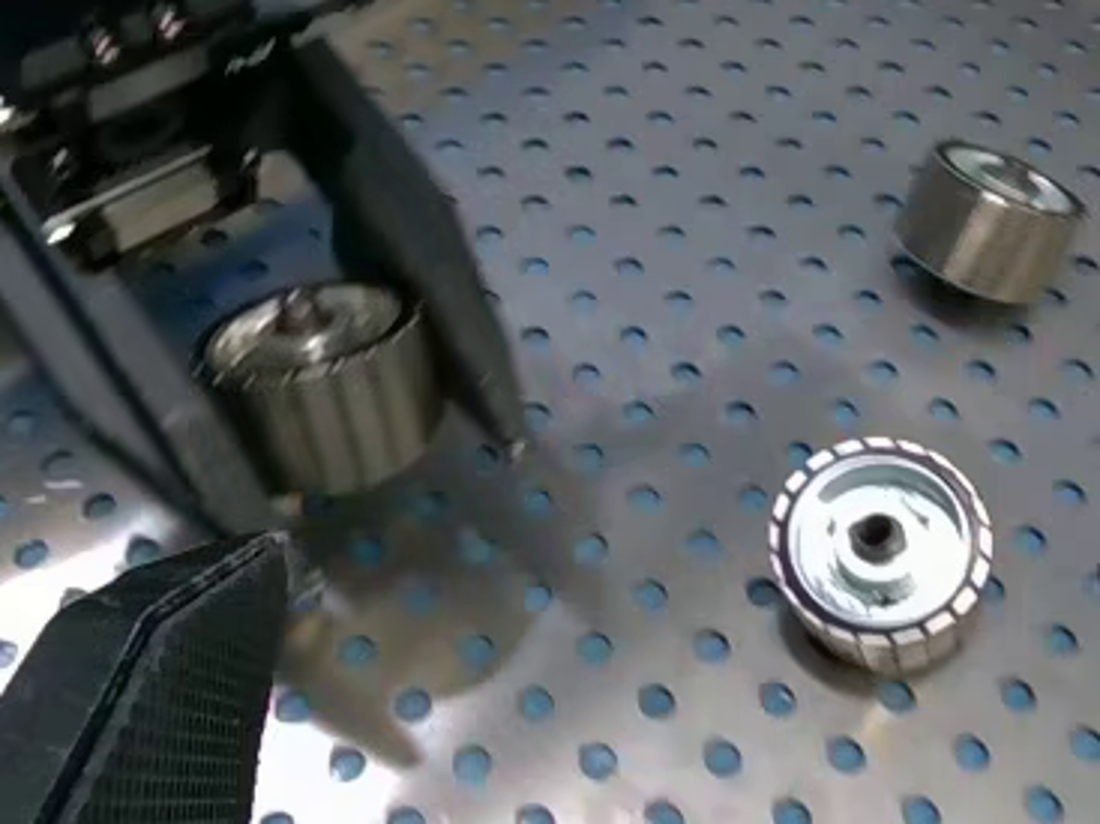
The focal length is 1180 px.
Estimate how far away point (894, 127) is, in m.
0.31
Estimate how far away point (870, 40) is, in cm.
33.1
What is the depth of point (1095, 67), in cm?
32.6
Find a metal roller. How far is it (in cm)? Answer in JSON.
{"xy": [987, 226], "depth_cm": 25.0}
